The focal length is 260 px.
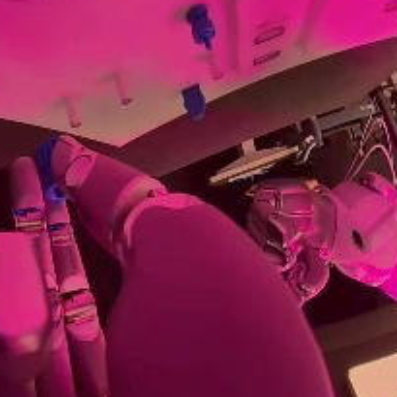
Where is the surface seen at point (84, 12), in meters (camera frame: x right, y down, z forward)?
(-0.050, -0.076, 0.111)

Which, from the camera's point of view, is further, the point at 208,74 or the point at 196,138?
the point at 196,138

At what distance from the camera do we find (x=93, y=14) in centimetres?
11.5

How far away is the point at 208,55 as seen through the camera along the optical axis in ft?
0.675

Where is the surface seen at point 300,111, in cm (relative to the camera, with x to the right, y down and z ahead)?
(22.1, -14.9, 54.6)

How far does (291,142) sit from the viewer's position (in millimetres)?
1609

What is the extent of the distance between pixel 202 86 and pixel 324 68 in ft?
0.596

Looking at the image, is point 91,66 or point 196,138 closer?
point 91,66

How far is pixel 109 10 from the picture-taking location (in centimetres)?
11.9

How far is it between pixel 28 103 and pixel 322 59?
0.995 ft

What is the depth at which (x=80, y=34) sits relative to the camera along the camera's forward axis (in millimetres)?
123

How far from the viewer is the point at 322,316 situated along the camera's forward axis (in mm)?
2642

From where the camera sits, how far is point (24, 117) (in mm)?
163

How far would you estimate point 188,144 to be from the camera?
51.5 centimetres

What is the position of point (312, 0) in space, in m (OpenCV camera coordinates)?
(0.085, -0.110, 0.165)

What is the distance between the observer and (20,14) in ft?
0.290

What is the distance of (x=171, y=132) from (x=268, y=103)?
16.0 centimetres

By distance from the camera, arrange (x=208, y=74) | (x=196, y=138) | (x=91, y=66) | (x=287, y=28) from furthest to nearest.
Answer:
(x=196, y=138) > (x=208, y=74) > (x=287, y=28) > (x=91, y=66)

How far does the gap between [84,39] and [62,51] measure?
0.013 meters

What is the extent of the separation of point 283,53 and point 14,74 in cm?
22.0

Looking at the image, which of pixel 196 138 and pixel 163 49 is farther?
pixel 196 138

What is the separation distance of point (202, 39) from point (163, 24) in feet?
0.080

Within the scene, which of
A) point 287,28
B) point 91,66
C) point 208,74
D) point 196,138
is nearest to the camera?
point 91,66
